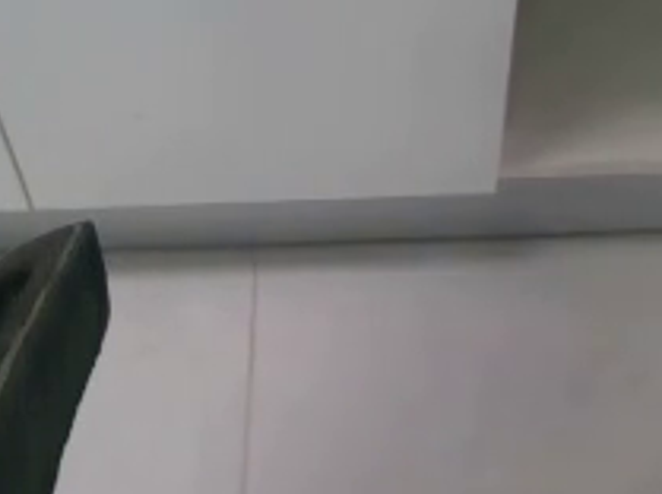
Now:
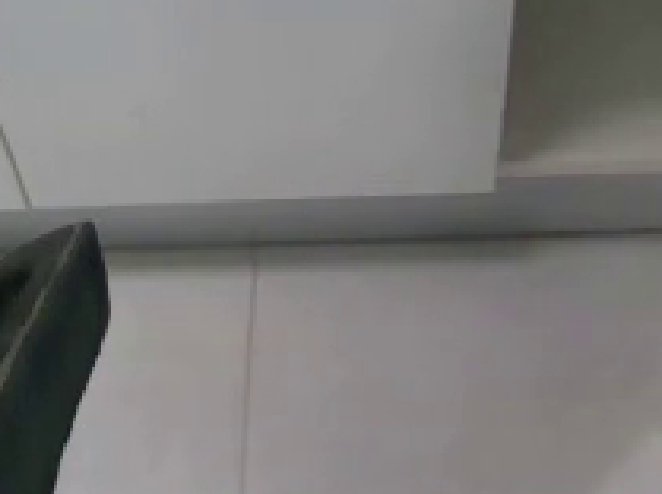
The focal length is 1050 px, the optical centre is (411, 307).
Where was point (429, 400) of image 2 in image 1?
[431, 403]
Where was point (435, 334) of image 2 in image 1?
[437, 336]
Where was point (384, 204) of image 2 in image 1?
[387, 206]
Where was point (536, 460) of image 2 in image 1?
[539, 463]
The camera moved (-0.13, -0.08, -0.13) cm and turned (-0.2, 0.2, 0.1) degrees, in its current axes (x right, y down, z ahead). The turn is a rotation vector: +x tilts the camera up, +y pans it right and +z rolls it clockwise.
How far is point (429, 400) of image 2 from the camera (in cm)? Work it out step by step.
In image 1: (431, 403)
Lens distortion: small
Without the rotation = (431, 403) rotated by (0.2, -0.2, -0.1) degrees = (427, 399)
Disparity in x = 427 − 429 = -2 px, too small to triangulate
Depth by eye ≈ 88.8 cm
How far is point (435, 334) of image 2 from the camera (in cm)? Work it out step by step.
In image 1: (437, 336)
Lens distortion: small
Without the rotation = (437, 336) rotated by (0.2, -0.2, -0.1) degrees = (433, 332)
Disparity in x = 433 − 435 = -2 px, too small to triangulate
Depth by eye ≈ 93.3 cm
